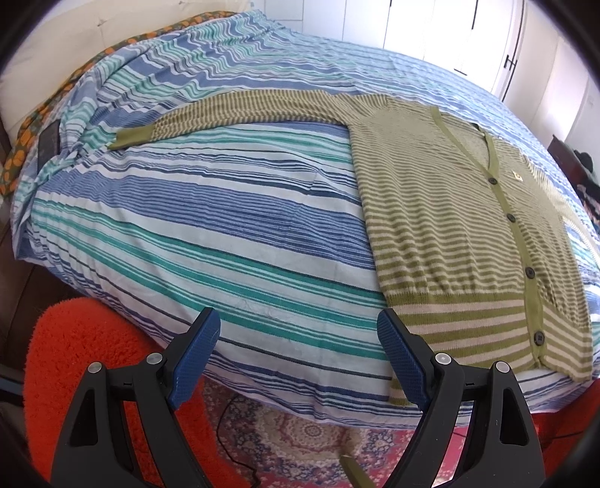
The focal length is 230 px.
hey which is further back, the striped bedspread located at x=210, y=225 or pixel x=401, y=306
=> striped bedspread located at x=210, y=225
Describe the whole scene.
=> A striped, buttoned garment is spread out on a bed with a striped cover, with one sleeve stretched out to the side. Two black gripper fingers with blue pads reach in from the bottom of the view. Red fabric and a patterned rug are visible below the bed, and white cupboard doors stand in the background.
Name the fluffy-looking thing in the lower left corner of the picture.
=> A red, fuzzy piece of fabric
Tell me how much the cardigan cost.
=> The photo can't show what the cardigan cost.
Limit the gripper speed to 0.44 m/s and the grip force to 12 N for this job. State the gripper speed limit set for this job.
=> 0.44 m/s
